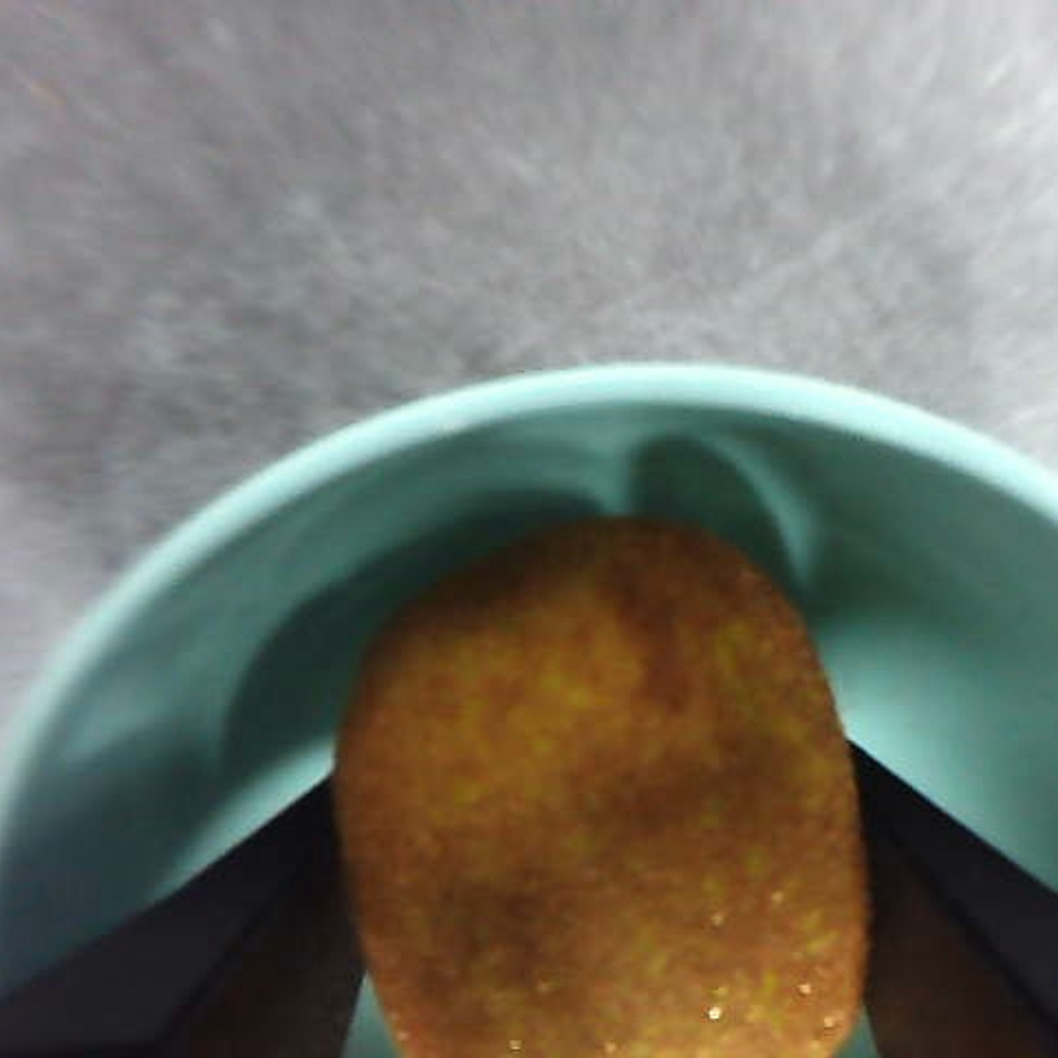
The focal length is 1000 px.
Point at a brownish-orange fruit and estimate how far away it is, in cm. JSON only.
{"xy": [598, 810], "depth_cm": 8.6}
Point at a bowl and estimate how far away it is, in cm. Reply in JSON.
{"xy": [1019, 660], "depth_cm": 9.2}
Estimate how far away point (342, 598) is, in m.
0.109
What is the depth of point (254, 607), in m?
0.101
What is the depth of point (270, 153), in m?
0.126
